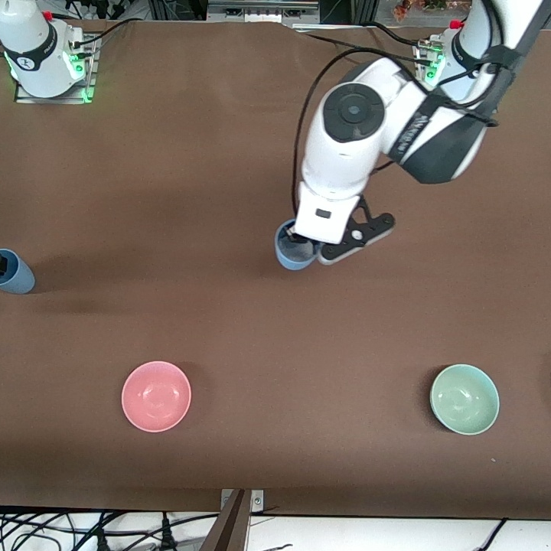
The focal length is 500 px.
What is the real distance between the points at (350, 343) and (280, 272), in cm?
21.4
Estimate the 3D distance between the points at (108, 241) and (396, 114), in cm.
74.6
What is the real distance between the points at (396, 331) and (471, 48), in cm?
65.3
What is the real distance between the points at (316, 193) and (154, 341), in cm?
56.0
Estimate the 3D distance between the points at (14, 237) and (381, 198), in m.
0.849
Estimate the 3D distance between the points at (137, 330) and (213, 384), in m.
0.202
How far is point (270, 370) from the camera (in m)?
1.040
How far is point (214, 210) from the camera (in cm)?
115.8
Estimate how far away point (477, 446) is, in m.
0.992
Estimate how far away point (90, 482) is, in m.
0.968
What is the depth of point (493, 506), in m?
0.960
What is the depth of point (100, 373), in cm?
103.7
